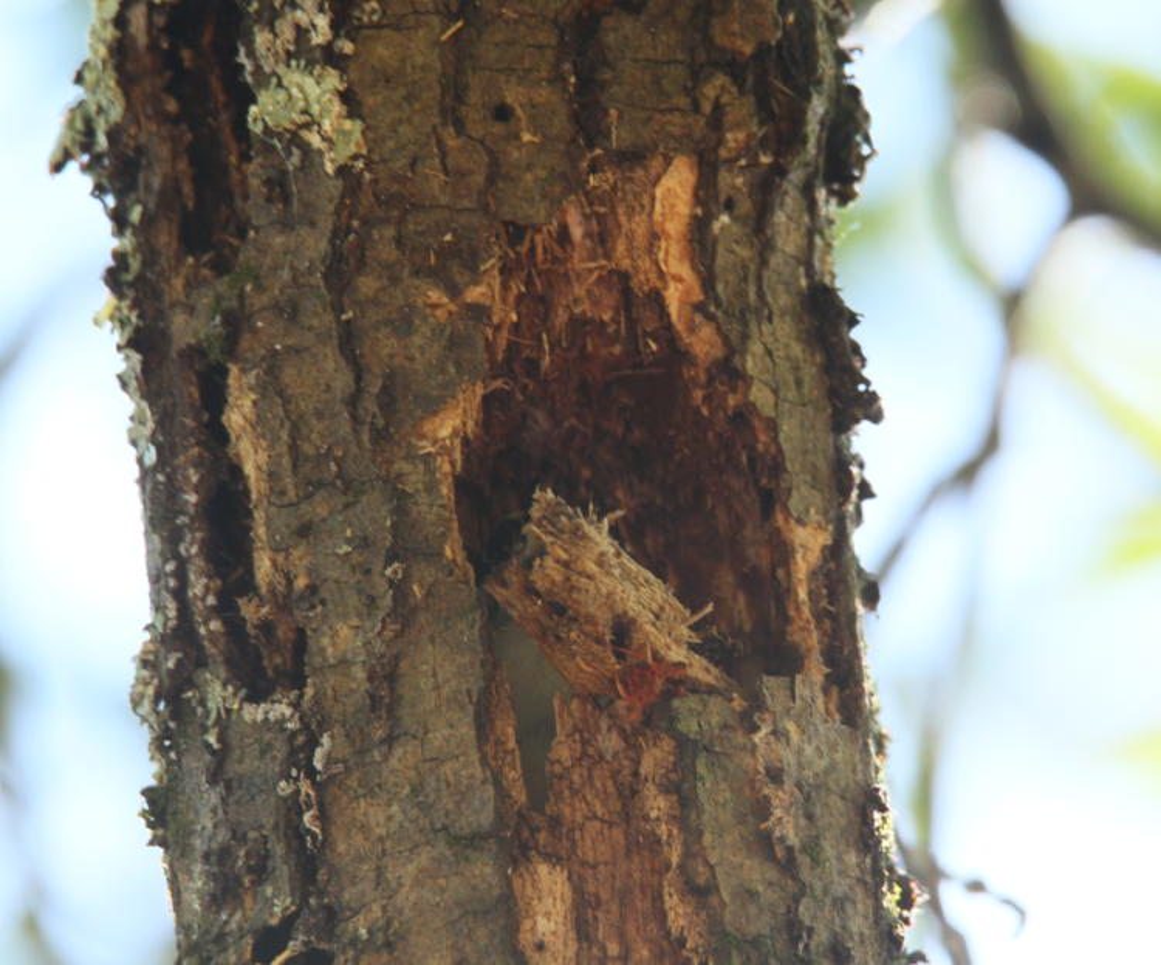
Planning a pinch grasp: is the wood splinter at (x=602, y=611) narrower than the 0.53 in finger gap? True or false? false
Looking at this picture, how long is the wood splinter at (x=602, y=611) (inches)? The longest side of the wood splinter at (x=602, y=611) is approximately 2.4 in.
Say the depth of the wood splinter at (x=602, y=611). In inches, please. The wood splinter at (x=602, y=611) sits 19.9 in from the camera.
